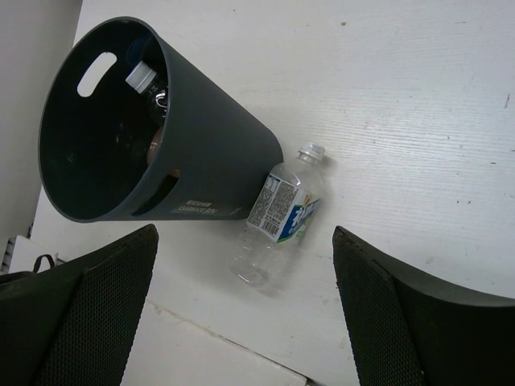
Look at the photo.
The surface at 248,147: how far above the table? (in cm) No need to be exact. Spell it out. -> eleven centimetres
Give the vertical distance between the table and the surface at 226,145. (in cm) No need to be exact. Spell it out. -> sixteen centimetres
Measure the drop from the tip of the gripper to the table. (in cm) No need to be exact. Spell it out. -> twenty-eight centimetres
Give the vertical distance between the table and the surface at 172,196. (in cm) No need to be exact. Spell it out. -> twenty centimetres
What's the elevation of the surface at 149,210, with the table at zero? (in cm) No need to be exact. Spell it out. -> twenty-one centimetres
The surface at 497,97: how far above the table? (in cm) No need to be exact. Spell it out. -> zero centimetres
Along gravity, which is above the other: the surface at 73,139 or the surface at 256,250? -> the surface at 73,139
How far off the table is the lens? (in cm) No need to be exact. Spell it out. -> forty-one centimetres
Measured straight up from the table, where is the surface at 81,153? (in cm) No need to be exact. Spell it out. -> twenty centimetres
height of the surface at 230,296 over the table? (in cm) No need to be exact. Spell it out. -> zero centimetres
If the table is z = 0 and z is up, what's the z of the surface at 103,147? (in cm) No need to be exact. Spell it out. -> seventeen centimetres
